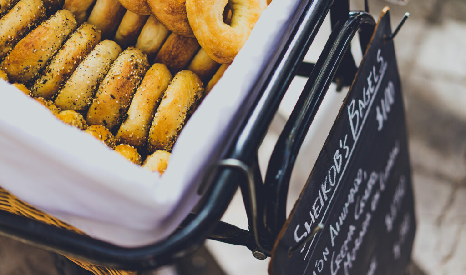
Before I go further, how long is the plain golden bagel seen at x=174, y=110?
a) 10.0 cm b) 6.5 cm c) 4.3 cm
a
